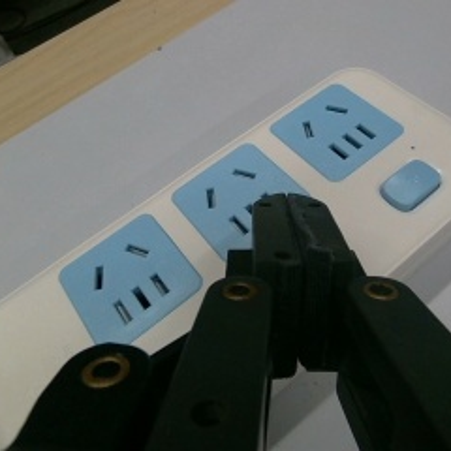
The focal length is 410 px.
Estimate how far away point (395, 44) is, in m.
0.204
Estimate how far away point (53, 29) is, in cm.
129.7
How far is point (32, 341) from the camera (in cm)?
11.4
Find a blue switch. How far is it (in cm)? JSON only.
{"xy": [414, 183], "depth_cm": 12.5}
